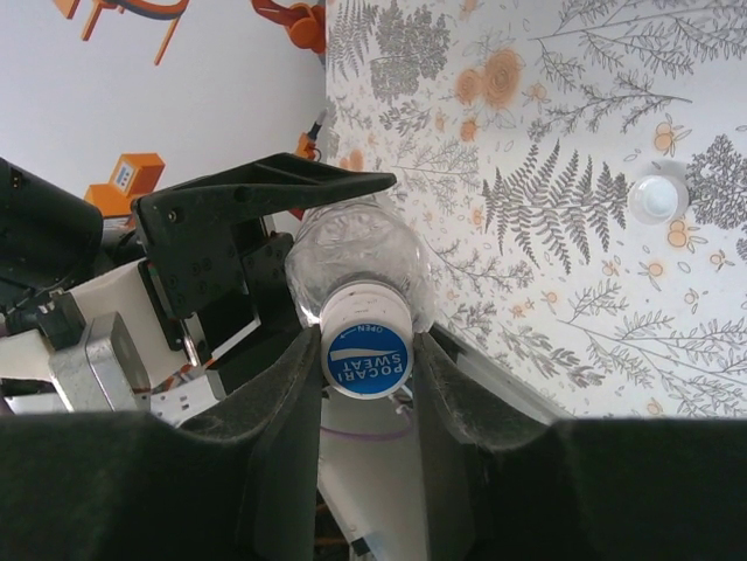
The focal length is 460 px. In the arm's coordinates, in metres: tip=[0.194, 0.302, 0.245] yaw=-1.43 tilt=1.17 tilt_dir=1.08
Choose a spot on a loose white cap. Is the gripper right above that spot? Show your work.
Loose white cap: pixel (656, 199)
Where the gripper would land: (740, 258)
Gap right in the picture ≈ -0.049 m
Gap up in the picture ≈ 0.027 m
Picture right, in the arm's axes = (cos(yaw), sin(yaw)) = (cos(-1.43), sin(-1.43)) = (0.140, -0.990)
Picture up, in the arm's axes = (-sin(yaw), cos(yaw)) = (0.990, 0.140)
Move = gap right × picture right + gap up × picture up = -0.049 × (0.140, -0.990) + 0.027 × (0.990, 0.140) = (0.020, 0.052) m
Goal = tip + move = (0.194, 0.302) + (0.020, 0.052) = (0.214, 0.354) m
Length of the move = √(0.020² + 0.052²) = 0.056 m
Lined up (within 0.02 m)? 0.056 ≥ 0.02, so no
